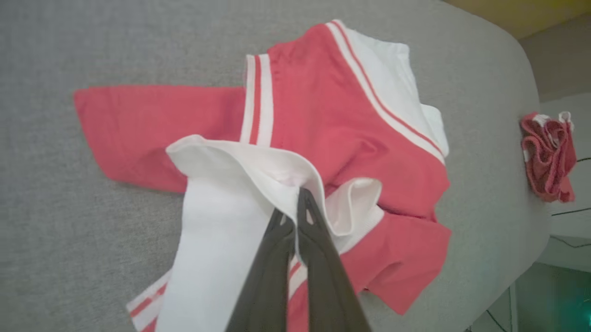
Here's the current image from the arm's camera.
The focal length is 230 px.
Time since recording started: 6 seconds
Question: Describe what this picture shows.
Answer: A dark two-fingered gripper reaches down to red and white clothing spread on a grey surface, with another bunched red and white cloth off to the right.

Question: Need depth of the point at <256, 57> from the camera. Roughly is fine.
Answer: 14 centimetres

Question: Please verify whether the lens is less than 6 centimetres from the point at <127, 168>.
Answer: No

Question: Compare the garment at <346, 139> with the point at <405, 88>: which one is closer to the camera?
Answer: The garment at <346, 139>

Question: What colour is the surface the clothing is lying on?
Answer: The surface is grey.

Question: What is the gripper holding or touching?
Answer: A piece of white fabric

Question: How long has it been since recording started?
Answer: It has been 6 seconds since recording started.

